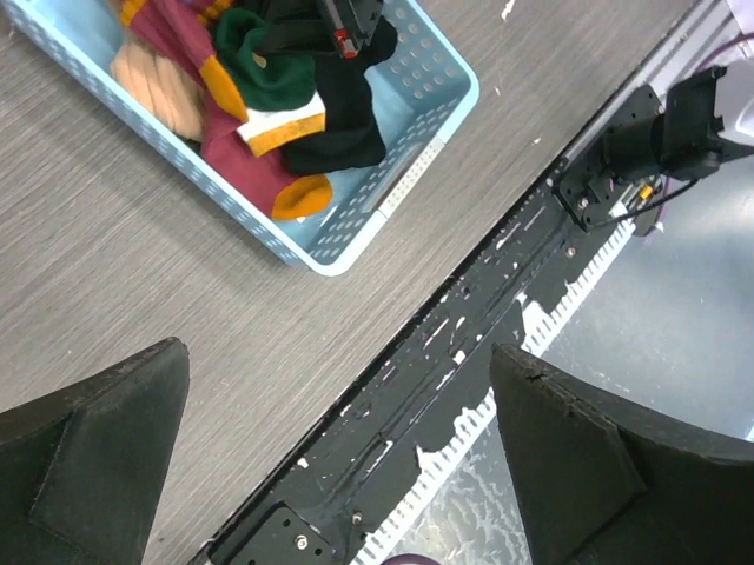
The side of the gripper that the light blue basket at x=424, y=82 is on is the right.
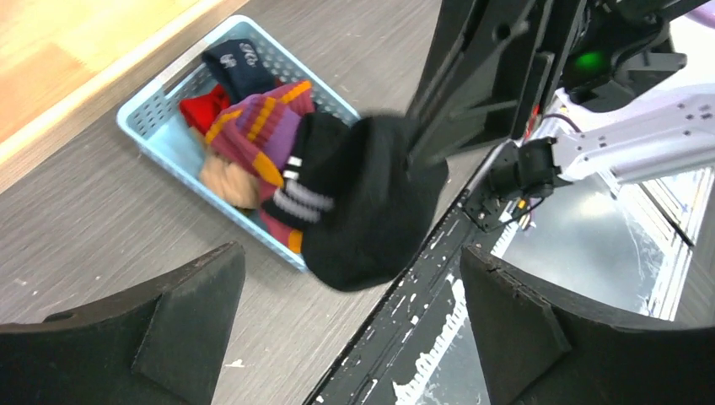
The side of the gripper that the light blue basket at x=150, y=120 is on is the left.
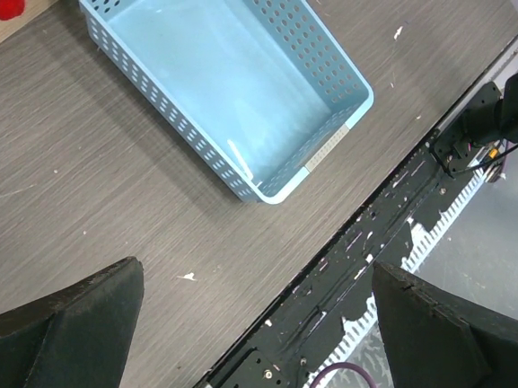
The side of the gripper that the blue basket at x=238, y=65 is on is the left.
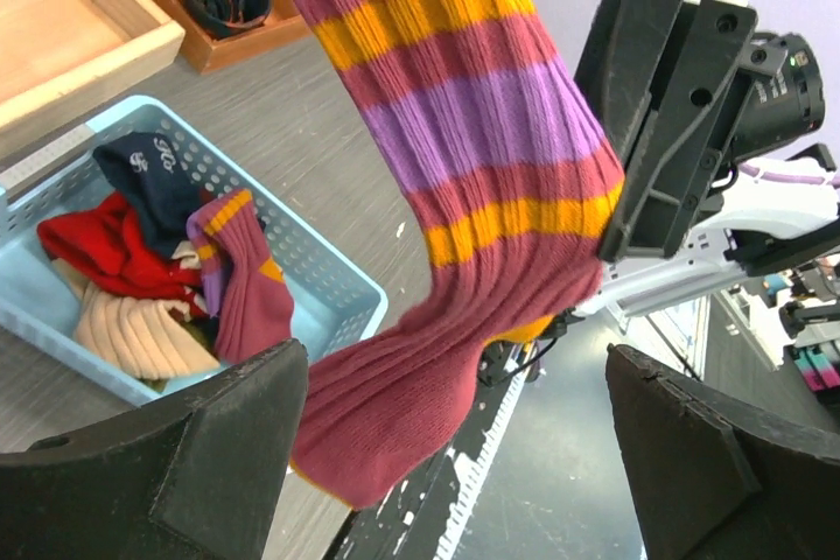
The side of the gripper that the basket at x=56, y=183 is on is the left.
